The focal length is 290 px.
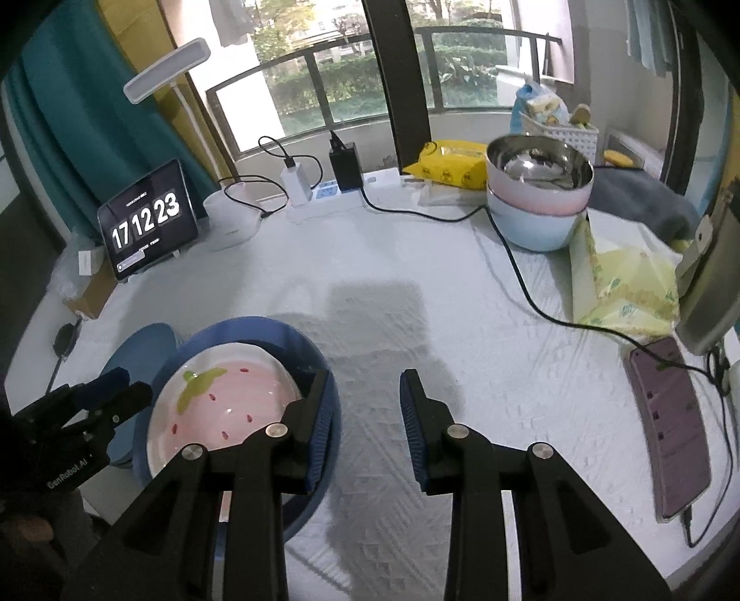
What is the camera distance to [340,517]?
0.524 ft

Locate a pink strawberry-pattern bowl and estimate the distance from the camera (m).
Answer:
(222, 407), 0.168 m

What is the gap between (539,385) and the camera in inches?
7.36

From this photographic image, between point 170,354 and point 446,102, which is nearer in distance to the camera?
point 170,354

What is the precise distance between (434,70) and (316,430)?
2056 millimetres

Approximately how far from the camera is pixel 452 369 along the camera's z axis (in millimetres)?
219

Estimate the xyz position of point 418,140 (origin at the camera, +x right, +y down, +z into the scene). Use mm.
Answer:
(103, -312, 482)

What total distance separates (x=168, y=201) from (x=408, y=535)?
24.00 inches

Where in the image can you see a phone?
(666, 425)

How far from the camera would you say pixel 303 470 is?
0.222ft

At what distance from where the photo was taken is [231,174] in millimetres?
476

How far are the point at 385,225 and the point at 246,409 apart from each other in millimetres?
288

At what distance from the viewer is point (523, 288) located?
248mm

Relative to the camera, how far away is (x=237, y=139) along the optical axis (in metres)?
1.719

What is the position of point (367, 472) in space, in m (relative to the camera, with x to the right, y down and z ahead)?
(0.001, 0.124, 0.181)

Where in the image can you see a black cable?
(528,297)

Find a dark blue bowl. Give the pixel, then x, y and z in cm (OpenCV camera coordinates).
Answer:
(287, 337), at (-5.0, 2.3, 17.7)

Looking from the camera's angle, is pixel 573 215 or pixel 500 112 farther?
pixel 500 112

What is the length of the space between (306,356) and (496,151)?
27.6 cm

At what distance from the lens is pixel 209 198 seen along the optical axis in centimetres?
44.0

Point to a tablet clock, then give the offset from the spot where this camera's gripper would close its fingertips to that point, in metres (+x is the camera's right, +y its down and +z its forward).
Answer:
(148,217), offset (-0.434, -0.205, 0.297)

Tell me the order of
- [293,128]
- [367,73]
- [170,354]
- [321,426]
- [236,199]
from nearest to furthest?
[321,426]
[170,354]
[236,199]
[367,73]
[293,128]

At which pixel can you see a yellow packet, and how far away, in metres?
[448, 164], 0.343 metres
